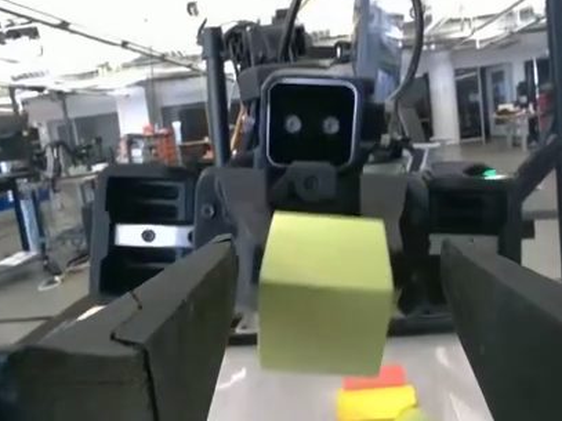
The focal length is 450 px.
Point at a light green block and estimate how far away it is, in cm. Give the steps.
Location: (326, 271)
Opposite edges: (319, 371), (332, 216)
Span in the image = √((332 - 319)² + (371 - 216)²) = 156 px
Physical span ≈ 4.6 cm
Distance = focal length · physical span / span in the image = 450 · 4.6 / 156 = 13.3 cm
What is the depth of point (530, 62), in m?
4.848
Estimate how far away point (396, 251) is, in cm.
18.2
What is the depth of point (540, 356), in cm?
6.9
